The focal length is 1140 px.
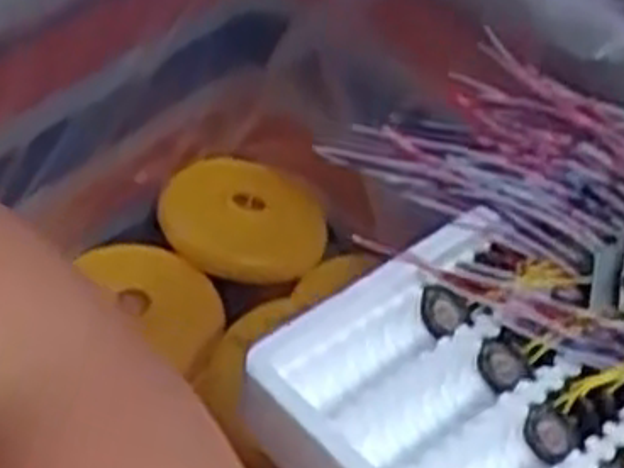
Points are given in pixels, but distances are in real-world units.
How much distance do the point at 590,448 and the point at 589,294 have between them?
0.065 metres

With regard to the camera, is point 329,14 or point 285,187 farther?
point 285,187

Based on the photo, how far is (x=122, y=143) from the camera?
1.183 meters

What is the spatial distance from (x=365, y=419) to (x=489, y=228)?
0.355 ft

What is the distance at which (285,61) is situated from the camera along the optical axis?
1196 mm

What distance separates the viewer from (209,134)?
115.3 cm

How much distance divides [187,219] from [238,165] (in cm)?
10.2

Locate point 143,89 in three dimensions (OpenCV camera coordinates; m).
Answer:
(-0.168, -0.145, 1.129)

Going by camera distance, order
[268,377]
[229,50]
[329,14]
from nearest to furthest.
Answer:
[268,377] < [329,14] < [229,50]

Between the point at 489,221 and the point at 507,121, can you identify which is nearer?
the point at 489,221

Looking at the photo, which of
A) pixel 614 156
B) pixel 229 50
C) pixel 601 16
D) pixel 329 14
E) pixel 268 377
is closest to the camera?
pixel 268 377

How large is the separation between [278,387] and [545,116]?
205 mm

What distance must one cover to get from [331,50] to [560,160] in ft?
2.123

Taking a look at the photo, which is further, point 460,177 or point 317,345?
point 460,177

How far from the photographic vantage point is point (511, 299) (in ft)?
1.538

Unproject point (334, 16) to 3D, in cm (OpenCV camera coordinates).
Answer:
(2.2, -21.1, 110.6)

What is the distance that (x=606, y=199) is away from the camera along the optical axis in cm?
50.8

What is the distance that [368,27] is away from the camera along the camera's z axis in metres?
1.087

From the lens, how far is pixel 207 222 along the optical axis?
3.994 feet

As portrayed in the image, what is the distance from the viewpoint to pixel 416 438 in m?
0.442

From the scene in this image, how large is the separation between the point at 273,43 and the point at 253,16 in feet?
0.116

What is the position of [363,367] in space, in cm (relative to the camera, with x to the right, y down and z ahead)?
(2.0, 5.3, 45.7)

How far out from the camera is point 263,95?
4.059ft
